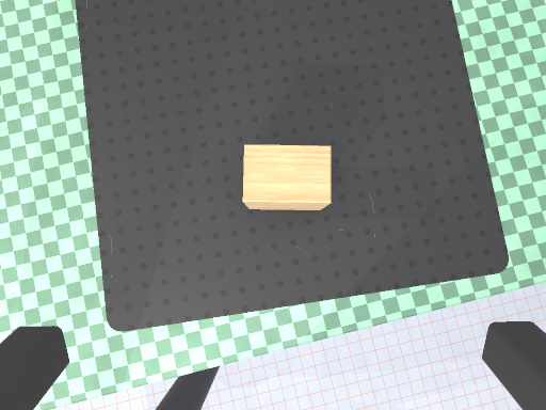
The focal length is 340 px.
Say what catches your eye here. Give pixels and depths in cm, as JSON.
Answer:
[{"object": "block", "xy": [287, 176], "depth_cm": 28.5}]

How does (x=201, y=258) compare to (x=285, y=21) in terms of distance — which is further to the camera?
(x=285, y=21)

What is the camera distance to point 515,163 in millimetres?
362

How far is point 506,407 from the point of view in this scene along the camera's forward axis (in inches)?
48.17

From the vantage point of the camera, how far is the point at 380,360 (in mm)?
1243

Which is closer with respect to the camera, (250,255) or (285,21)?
(250,255)

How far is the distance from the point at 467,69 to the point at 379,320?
0.29 meters

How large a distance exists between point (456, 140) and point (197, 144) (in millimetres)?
281

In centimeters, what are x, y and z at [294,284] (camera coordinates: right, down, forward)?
(2.3, 8.3, 35.0)

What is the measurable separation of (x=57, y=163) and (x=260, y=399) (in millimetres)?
1166

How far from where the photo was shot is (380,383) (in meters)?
1.24

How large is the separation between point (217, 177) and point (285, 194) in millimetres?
108

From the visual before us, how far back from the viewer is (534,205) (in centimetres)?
35.8

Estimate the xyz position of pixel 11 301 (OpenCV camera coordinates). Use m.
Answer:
(-0.273, 0.101, 0.351)

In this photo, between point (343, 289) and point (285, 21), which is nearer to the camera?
point (343, 289)

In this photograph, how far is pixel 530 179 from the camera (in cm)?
36.0

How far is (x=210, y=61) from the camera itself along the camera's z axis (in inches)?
14.81

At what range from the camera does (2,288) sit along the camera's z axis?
0.35 meters
